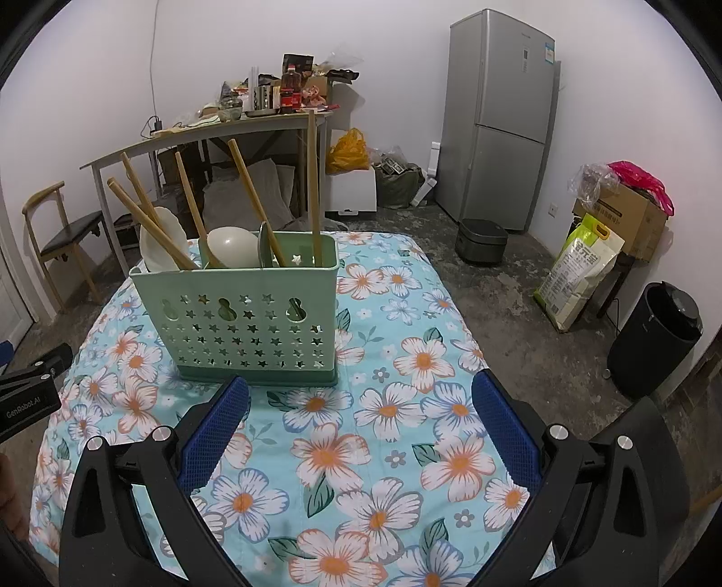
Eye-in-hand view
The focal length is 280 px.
In camera coordinates, the spot at (534,100) has a depth of 121.3 cm.
In camera coordinates, the pale green perforated utensil holder located at (252,320) has a depth of 22.0 cm.
In camera coordinates, the rice cooker located at (481,242) has a depth of 134.7 cm.
In camera coordinates, the rice bag located at (577,275) has a depth of 94.2 cm.
In camera coordinates, the floral tablecloth located at (388,434) has a depth of 23.3 cm.
In camera coordinates, the grey fridge located at (501,117) has a depth of 131.6 cm.
Seen from the camera, the spot at (465,412) lies at a depth of 24.7 cm.
Behind the spot at (445,511), at a greater camera distance, sits the cluttered desk located at (217,131), by 60.9 cm.
